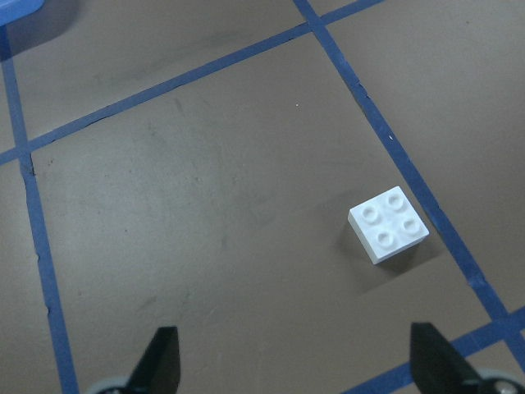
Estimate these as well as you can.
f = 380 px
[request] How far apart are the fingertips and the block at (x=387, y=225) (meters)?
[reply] 0.086m from the fingertips.
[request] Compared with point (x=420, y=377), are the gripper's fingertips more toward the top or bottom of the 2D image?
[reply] The gripper's fingertips are closer to the top edge than point (x=420, y=377).
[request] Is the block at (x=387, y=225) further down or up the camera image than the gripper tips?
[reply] In the camera image, the block at (x=387, y=225) appears further up.
